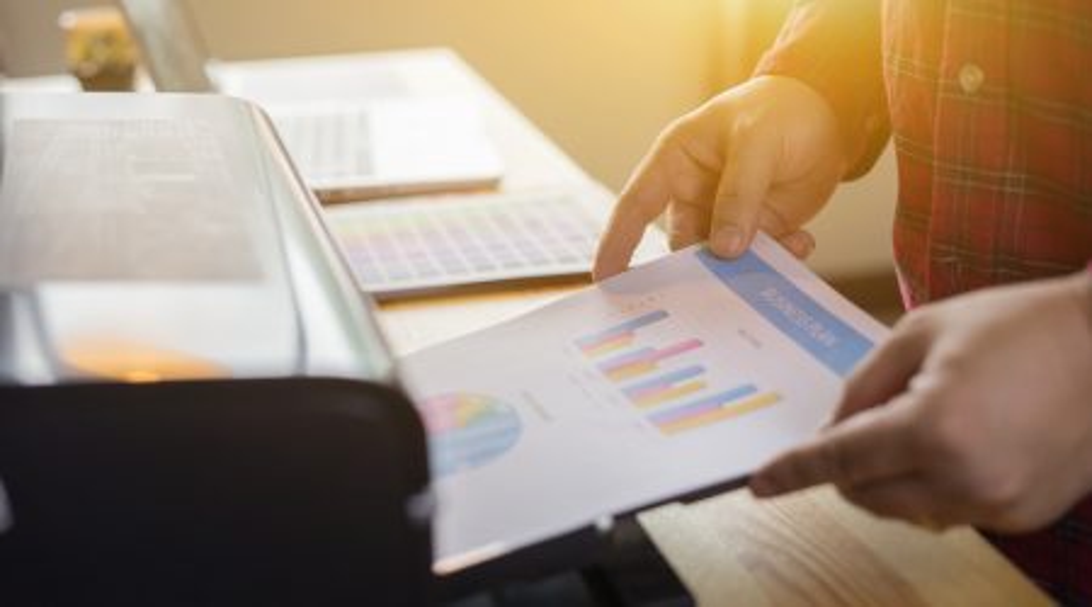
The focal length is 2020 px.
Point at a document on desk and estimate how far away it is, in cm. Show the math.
Location: (627, 396)
Endpoints: (433, 474), (855, 309)
Size in pixels = sqrt((855 - 433)^2 + (474 - 309)^2) = 453 px
Actual size: about 24.0 cm
Depth = focal length * actual size / size in pixels = 2020 * 24.0 / 453 = 107.0 cm
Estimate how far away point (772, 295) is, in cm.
115.8
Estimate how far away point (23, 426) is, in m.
0.839
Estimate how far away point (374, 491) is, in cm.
85.6
